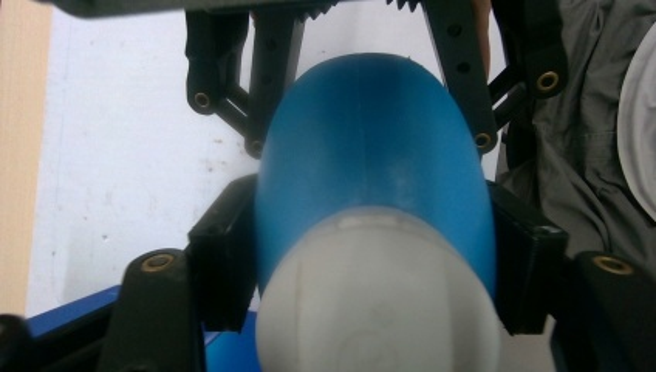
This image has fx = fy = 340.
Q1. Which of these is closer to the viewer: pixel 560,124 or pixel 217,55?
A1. Pixel 217,55

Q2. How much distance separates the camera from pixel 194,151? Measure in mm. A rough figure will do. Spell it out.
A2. Three hundred sixty-five millimetres

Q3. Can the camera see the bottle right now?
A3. Yes

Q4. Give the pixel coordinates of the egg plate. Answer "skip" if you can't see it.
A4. skip

